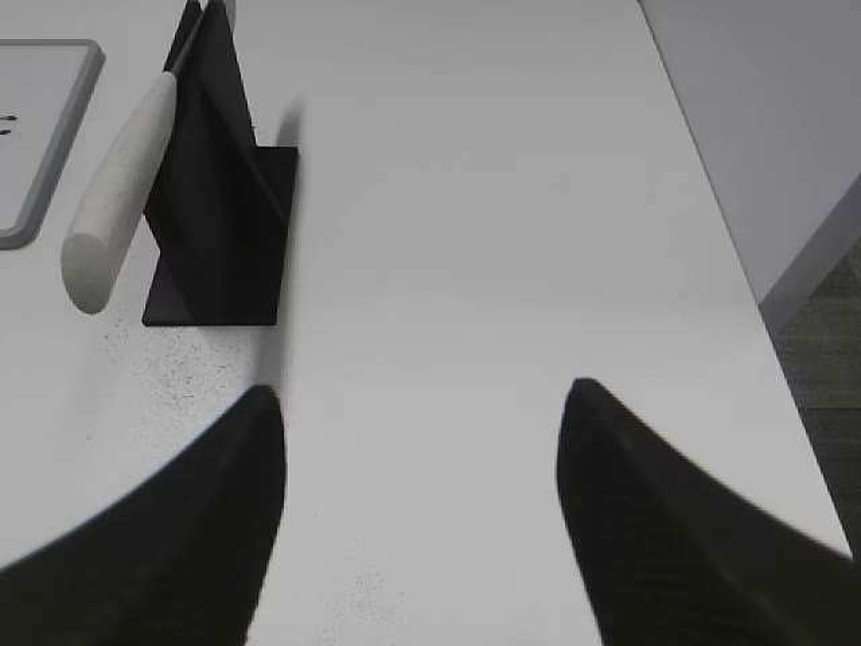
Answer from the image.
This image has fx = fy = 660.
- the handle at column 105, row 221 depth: 25.3 cm
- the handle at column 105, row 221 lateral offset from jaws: 12.0 cm to the left
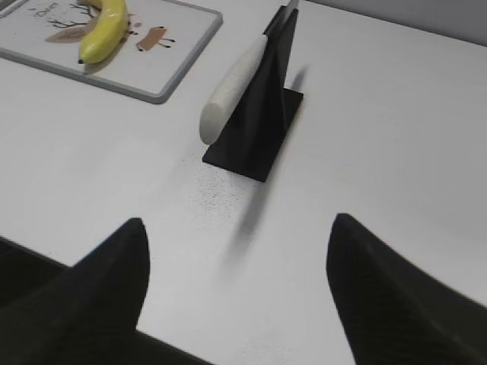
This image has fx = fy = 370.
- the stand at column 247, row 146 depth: 41.3 cm
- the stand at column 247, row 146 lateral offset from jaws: 1.2 cm to the right
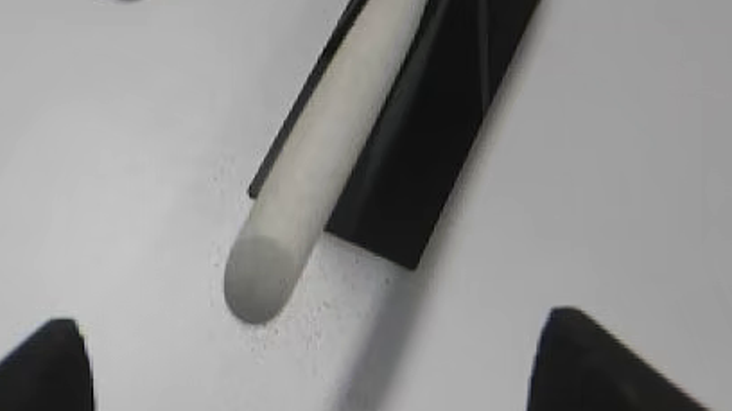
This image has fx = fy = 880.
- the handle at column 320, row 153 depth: 22.5 cm
